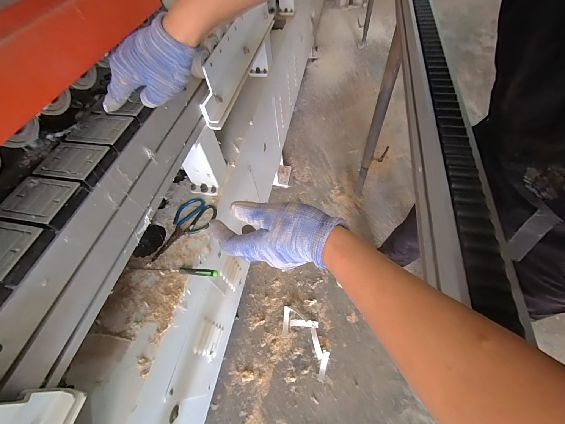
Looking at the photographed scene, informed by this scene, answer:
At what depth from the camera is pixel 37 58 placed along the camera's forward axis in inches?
9.44

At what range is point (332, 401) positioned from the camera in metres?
0.904

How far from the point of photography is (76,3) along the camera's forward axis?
0.266 metres

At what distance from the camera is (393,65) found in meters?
0.764

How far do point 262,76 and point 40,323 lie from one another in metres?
0.971

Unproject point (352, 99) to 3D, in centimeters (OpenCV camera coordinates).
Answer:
(51.0, -82.0, 180.5)

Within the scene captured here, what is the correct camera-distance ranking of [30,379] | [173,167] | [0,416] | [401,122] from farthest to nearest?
[401,122] → [173,167] → [30,379] → [0,416]

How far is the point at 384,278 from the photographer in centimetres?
17.9

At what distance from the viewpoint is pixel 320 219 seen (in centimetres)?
22.0

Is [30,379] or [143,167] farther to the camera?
[143,167]

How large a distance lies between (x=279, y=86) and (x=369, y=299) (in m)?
1.211

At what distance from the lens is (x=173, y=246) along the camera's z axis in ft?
1.988

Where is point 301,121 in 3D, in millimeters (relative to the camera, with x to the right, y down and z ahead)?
(129, -619, 1703)

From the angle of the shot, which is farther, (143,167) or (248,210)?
(143,167)

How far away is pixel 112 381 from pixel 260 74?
1.018 meters

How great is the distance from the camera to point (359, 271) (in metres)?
0.188

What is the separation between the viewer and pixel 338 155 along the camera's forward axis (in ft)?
5.057

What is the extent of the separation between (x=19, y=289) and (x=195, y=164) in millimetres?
410

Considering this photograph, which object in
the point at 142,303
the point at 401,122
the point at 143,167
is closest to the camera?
the point at 143,167

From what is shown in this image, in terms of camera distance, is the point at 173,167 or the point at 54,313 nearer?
the point at 54,313

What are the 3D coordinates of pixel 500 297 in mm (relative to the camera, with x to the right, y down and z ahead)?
(258, 101, 292)

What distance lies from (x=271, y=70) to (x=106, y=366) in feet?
3.529
